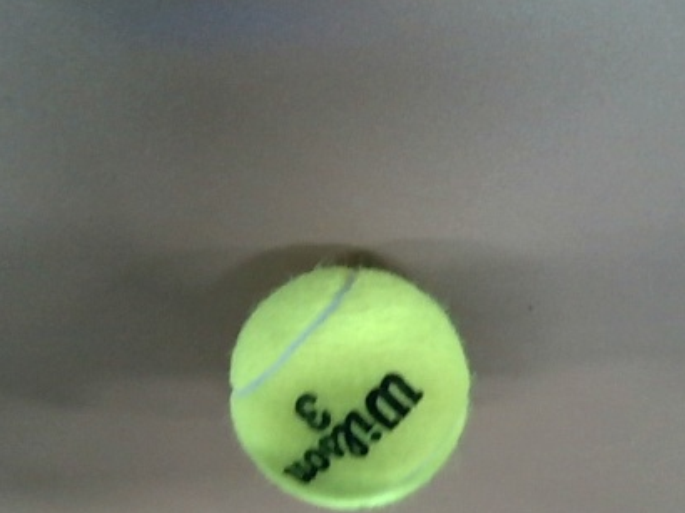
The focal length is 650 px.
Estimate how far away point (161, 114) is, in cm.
17.3
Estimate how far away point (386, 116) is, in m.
0.17
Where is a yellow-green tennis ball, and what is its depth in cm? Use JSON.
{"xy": [350, 373], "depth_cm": 15.6}
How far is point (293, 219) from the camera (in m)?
0.19
